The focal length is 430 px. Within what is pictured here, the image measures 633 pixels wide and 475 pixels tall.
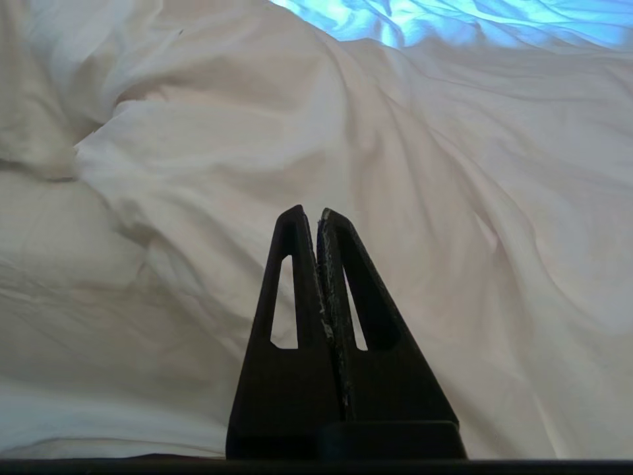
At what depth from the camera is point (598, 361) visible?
24.5 centimetres

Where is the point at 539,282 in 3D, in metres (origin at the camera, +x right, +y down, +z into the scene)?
(0.134, 0.027, 0.265)

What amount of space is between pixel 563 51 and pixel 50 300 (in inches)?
24.72

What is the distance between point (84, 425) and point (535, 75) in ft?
1.840

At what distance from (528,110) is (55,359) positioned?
48.8 cm

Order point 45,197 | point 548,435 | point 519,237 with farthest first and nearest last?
point 45,197 > point 519,237 > point 548,435

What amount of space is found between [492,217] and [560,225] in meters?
0.055

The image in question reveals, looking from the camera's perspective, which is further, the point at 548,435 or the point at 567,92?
the point at 567,92

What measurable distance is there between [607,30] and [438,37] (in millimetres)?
270

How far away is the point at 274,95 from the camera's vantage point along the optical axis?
0.732ft

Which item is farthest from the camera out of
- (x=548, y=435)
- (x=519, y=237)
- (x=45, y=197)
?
(x=45, y=197)

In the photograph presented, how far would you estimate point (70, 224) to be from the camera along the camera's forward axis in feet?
1.118

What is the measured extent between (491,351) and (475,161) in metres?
0.145

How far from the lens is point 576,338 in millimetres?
249

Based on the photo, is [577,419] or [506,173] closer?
[577,419]

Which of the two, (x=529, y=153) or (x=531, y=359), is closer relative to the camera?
(x=531, y=359)

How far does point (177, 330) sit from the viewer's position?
0.358 m

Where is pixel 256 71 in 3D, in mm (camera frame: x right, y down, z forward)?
(-32, -88, 225)

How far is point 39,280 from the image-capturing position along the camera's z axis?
340 millimetres

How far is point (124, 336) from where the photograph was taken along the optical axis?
14.52 inches

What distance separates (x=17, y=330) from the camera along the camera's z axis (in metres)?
0.383

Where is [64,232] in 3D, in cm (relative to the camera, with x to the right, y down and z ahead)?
(-21.0, -0.4, 33.7)

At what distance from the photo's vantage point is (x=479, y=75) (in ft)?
1.379
